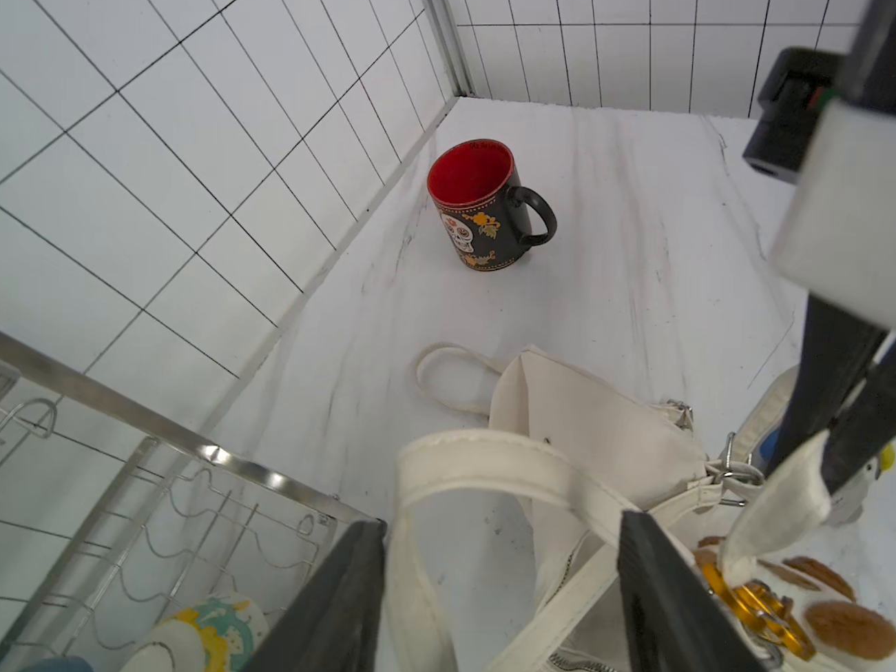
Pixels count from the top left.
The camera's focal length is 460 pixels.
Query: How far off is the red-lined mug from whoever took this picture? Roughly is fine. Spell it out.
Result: Fifty-two centimetres
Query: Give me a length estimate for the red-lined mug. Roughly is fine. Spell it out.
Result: Fifteen centimetres
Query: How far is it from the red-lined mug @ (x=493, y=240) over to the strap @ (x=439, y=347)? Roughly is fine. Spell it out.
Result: Thirteen centimetres
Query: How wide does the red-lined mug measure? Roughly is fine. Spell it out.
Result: Nine centimetres
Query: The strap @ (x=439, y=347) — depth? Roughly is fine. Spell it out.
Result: Fifty-two centimetres
